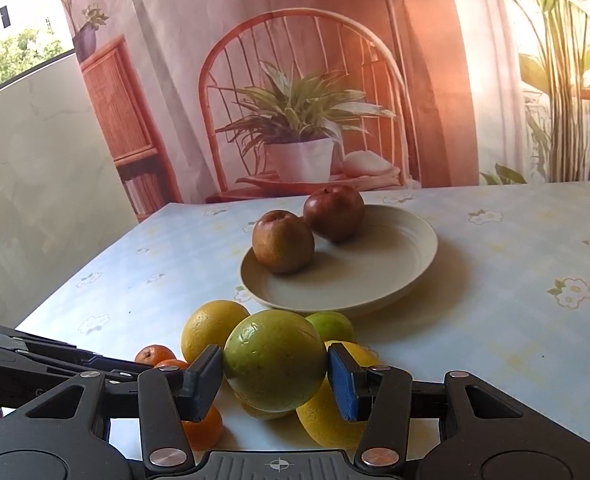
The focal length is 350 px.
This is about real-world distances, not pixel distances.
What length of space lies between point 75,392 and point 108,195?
3.701 feet

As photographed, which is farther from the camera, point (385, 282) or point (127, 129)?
point (127, 129)

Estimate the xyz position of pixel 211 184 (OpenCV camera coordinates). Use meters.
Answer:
(-0.185, -0.127, 0.789)

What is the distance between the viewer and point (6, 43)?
412.3 cm

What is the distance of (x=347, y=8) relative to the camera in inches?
19.55

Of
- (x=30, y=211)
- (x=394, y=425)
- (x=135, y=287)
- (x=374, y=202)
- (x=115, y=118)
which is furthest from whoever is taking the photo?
(x=30, y=211)

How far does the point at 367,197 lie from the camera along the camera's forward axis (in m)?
0.521

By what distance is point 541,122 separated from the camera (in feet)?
1.559

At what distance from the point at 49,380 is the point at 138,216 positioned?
863mm

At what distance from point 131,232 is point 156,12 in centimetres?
46.2

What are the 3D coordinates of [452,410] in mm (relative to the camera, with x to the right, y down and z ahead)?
(36, 38, 69)

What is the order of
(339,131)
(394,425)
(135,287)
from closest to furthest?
(394,425)
(135,287)
(339,131)

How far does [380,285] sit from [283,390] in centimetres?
20.5

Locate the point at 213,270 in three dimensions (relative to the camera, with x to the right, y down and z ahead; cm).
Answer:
(-9.8, 3.7, 42.6)

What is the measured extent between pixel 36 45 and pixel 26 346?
6.556 meters

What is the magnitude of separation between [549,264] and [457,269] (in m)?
0.096

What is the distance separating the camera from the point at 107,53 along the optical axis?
67.2 cm

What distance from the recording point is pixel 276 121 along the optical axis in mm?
652

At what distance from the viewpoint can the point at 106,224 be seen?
3.489 ft

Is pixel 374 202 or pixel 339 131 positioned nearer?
pixel 374 202

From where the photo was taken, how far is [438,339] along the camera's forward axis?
0.245m

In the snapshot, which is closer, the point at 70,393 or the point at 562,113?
the point at 70,393

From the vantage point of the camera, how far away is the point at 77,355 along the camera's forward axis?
20.5 cm
